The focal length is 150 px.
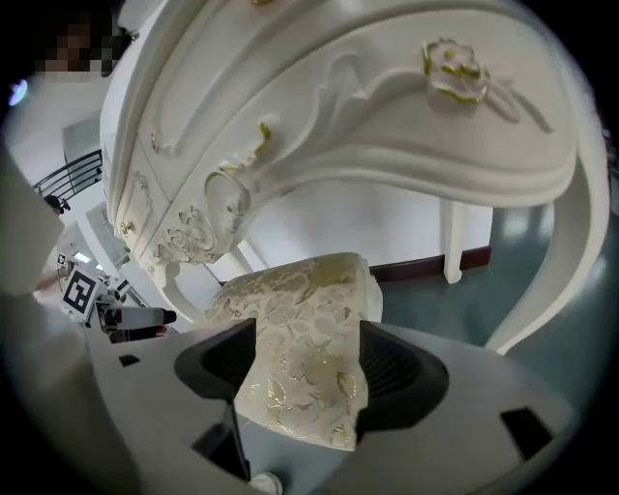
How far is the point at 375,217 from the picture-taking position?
49.2cm

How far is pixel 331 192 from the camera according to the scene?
1.633 ft

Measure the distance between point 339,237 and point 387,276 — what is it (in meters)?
0.29

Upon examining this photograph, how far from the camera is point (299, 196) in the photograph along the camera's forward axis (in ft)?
1.77

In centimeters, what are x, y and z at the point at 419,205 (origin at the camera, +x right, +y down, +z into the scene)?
(38.0, -14.7, 41.5)

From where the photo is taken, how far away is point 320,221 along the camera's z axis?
1.884ft

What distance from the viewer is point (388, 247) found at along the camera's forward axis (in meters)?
0.54

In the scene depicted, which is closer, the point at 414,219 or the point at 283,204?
the point at 414,219

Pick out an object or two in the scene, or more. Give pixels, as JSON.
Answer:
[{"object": "cushion", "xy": [301, 330]}]

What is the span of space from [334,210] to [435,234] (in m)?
0.40

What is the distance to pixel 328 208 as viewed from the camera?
53.3 cm

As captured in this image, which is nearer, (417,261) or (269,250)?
(417,261)

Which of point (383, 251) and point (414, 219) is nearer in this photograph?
point (414, 219)

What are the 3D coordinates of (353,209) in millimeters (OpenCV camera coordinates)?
(166, -142, 504)

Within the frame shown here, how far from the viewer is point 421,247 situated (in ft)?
1.61

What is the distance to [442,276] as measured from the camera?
48.7 centimetres

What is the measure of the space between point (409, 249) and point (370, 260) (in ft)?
0.54
